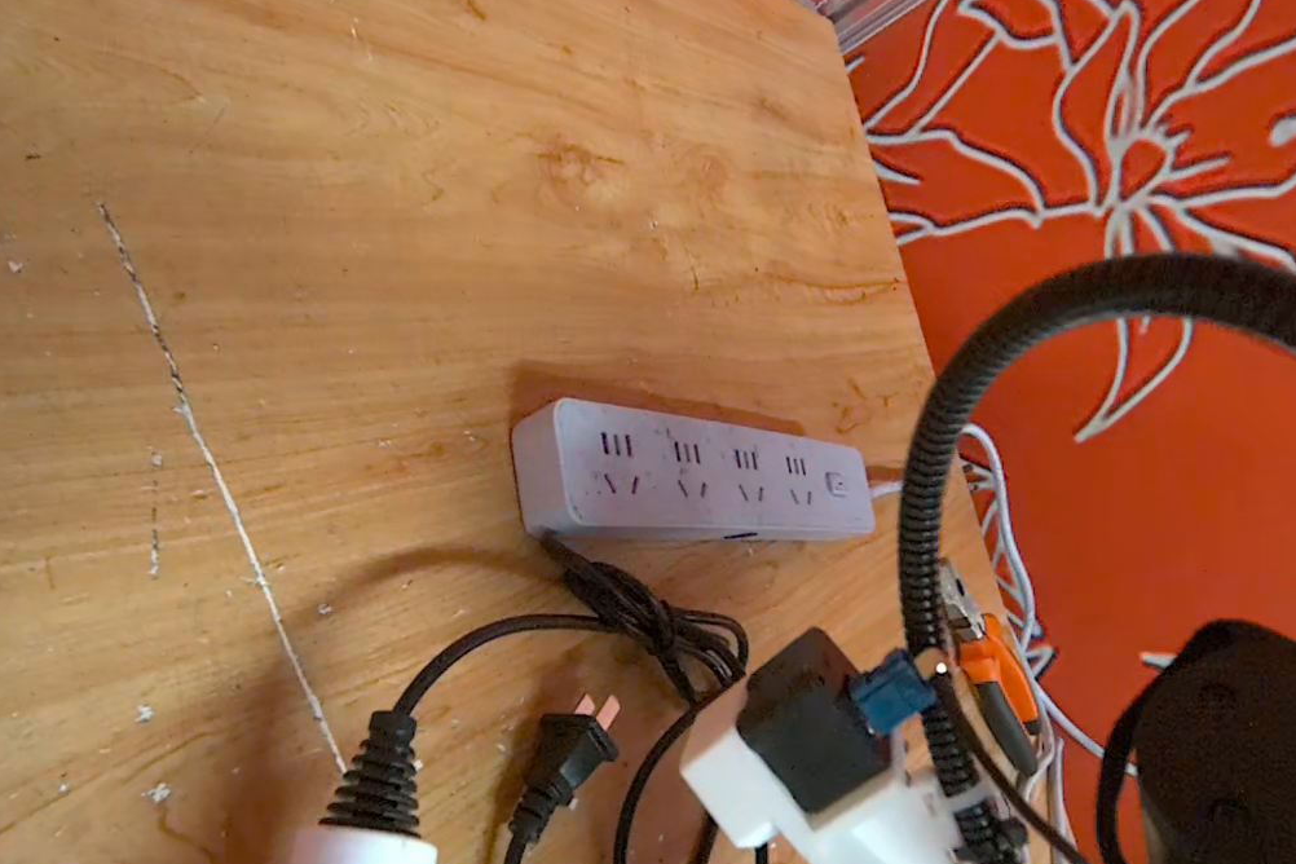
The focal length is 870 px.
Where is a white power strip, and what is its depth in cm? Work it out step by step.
Position in the image: (615, 468)
Edges: (691, 538), (697, 419)
Apparent span = sqrt((697 - 691)^2 + (538 - 419)^2) = 119 px
Physical span ≈ 4.8 cm
Distance from the camera = focal length * physical span / apparent span = 870 * 4.8 / 119 = 35.1 cm
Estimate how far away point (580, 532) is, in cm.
31.4
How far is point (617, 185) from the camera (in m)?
0.408
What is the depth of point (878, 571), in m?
0.514
